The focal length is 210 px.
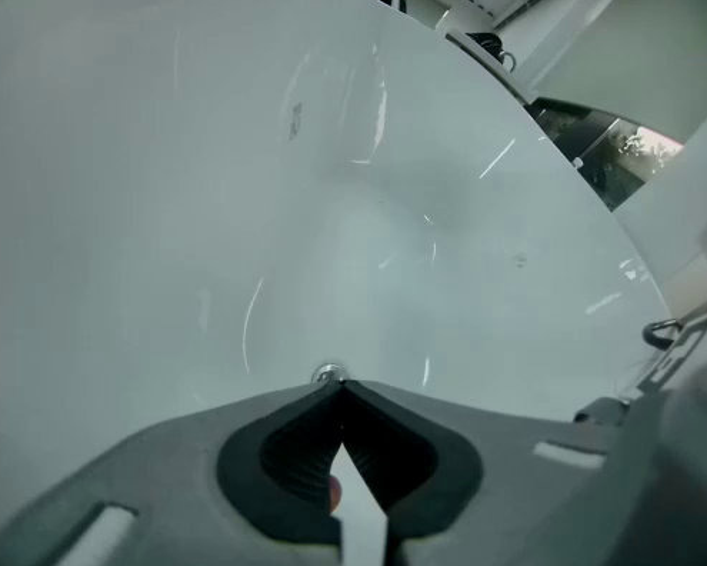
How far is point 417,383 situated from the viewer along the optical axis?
37.3 cm

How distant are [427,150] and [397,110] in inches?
5.15

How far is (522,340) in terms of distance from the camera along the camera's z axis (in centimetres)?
35.0

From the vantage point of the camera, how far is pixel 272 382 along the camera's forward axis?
289 millimetres

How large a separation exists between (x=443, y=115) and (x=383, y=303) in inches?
21.05

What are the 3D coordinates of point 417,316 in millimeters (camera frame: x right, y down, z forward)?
(129, 68, 424)

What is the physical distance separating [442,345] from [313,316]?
256mm

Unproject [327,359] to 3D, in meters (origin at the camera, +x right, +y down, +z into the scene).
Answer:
(-0.042, 0.127, 0.345)

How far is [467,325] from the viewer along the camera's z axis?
0.411 meters

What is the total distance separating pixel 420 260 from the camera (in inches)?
17.79

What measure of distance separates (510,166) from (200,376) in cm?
81.7

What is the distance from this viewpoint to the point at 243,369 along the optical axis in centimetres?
27.3

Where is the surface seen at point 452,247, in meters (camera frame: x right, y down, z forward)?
(0.222, -0.078, 0.462)

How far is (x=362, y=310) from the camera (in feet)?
1.333

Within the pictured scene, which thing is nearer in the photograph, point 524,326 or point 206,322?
point 206,322

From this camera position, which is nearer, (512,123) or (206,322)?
(206,322)

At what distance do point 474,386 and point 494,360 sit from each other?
2.45 inches

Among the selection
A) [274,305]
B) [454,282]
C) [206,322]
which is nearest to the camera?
[206,322]

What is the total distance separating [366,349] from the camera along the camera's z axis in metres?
0.381

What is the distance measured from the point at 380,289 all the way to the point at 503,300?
25.8cm

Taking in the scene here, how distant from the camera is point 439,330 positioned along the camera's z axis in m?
0.415

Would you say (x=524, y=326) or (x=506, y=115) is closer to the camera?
(x=524, y=326)

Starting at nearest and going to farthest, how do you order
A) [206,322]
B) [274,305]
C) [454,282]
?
[206,322], [274,305], [454,282]
